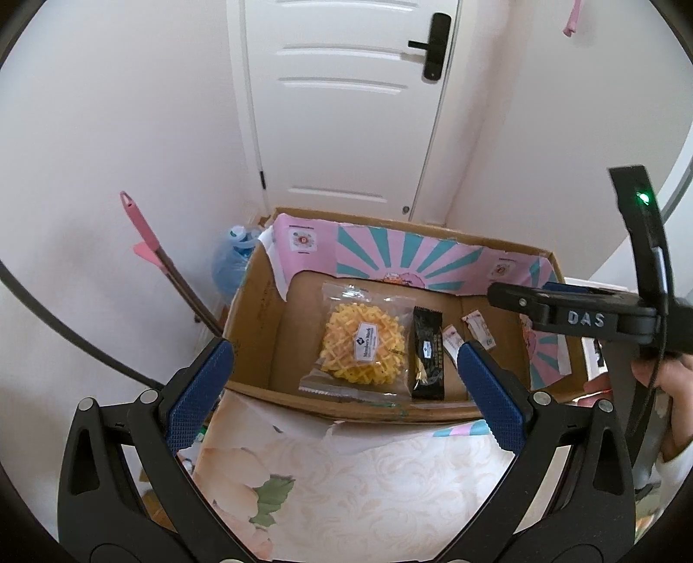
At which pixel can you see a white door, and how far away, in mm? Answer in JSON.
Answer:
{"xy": [347, 108], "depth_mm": 926}

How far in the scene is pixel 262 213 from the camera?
1.440 meters

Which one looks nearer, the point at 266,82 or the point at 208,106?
the point at 208,106

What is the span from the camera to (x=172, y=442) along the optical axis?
2.06 inches

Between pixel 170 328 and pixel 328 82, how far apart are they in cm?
105.8

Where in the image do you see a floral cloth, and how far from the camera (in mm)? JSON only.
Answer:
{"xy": [347, 485], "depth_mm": 190}

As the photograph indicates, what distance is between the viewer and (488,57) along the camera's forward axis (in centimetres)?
64.0

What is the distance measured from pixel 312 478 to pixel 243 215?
1.251 metres

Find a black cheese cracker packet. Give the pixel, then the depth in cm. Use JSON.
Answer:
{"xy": [427, 353], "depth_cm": 26.1}

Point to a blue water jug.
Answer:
(232, 256)

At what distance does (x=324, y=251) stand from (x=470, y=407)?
0.210m

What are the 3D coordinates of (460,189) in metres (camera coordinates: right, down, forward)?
(0.536, -0.353, 1.145)

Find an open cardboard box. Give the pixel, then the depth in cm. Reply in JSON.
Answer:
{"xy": [256, 303], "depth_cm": 22.0}

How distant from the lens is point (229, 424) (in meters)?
0.217

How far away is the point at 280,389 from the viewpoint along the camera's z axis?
23.7 cm

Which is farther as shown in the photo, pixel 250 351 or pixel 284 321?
pixel 284 321

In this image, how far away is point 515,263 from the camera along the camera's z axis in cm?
26.2

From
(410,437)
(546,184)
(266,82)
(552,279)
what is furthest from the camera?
(266,82)

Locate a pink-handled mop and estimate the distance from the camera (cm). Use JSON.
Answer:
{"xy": [143, 234], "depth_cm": 32.6}

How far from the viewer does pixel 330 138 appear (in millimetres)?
1045

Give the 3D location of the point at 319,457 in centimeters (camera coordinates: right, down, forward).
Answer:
(-2.6, 18.6, 20.7)

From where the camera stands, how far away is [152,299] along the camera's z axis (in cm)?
64.7

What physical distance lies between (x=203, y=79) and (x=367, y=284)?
2.936ft
